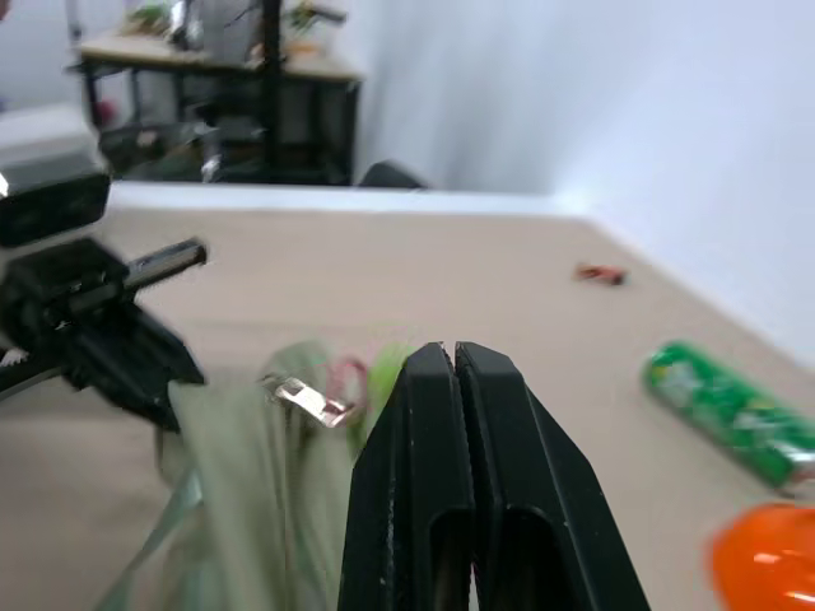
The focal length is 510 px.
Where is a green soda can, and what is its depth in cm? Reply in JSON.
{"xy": [771, 438], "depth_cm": 39.3}
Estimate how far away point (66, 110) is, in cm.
17.9
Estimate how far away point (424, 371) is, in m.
0.081
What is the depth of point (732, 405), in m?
0.416
